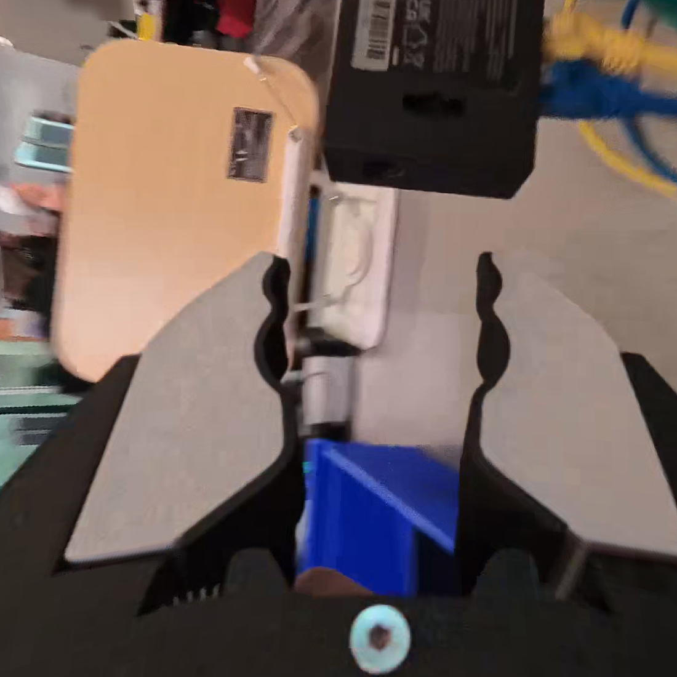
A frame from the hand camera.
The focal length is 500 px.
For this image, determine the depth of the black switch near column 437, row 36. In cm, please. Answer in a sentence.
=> The black switch near column 437, row 36 is at a depth of 11.8 centimeters.
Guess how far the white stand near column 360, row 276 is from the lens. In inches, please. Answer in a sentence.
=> Along the camera's viewing axis, the white stand near column 360, row 276 is 23.6 inches out.
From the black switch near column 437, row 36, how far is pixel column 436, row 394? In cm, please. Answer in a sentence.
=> A string stretched from the black switch near column 437, row 36 to pixel column 436, row 394 would measure 37.8 centimeters.
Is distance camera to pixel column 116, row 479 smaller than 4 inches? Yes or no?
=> yes
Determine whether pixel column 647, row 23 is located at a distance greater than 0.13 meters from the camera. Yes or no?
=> yes
